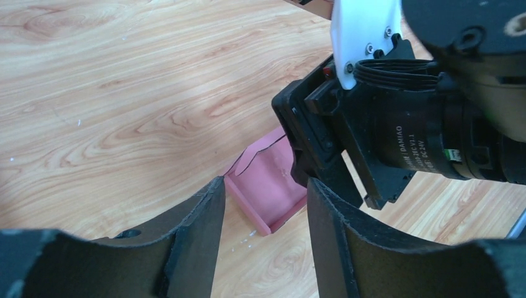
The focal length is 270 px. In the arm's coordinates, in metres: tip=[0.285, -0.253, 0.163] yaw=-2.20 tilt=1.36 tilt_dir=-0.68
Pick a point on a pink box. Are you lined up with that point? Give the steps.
Pink box: at (265, 192)
Spot straight below the gripper: (229, 231)
Offset right in the image ≈ 0.039 m
Offset up in the image ≈ 0.045 m
Image right, in the arm's axes = (cos(yaw), sin(yaw)) = (cos(-2.20), sin(-2.20)) = (-0.589, -0.808)
Image up, in the arm's axes = (-sin(yaw), cos(yaw)) = (0.808, -0.589)
Move = offset right · image right + offset up · image up = 0.039 · (-0.589, -0.808) + 0.045 · (0.808, -0.589) = (0.013, -0.058) m
Goal = tip + move = (0.285, -0.253) + (0.013, -0.058) = (0.298, -0.311) m
Distance to move = √(0.013² + (-0.058)²) = 0.059 m
Lined up (within 0.02 m)? 0.059 ≥ 0.02, so no
